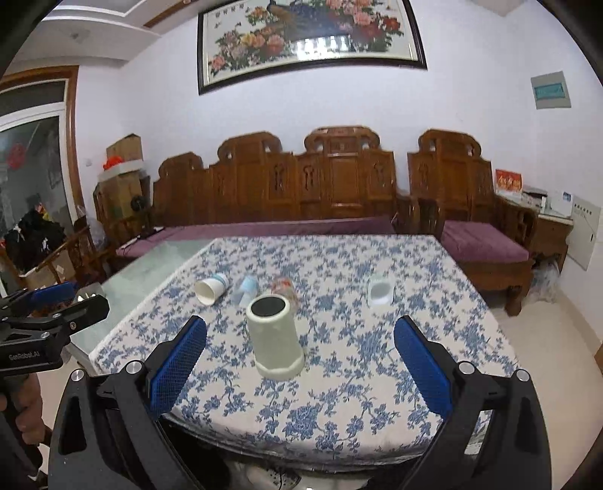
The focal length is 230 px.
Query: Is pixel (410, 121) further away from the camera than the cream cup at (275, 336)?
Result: yes
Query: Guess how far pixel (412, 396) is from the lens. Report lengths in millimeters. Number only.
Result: 290
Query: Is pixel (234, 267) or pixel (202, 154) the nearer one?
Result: pixel (234, 267)
